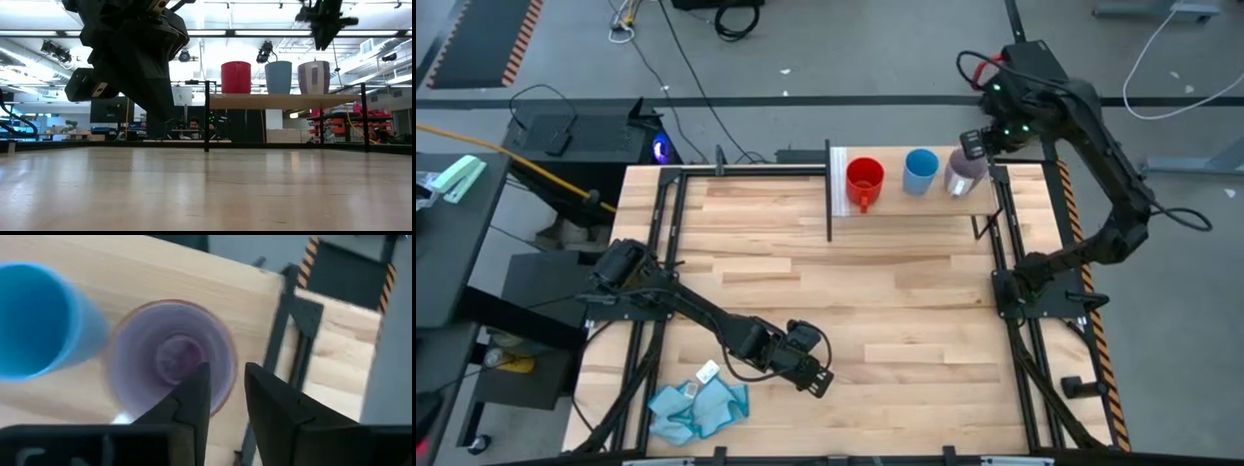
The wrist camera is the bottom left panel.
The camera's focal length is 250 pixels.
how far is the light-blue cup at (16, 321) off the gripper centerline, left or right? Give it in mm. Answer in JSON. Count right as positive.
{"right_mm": -168}
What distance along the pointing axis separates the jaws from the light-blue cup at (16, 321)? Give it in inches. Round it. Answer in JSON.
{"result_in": 4}
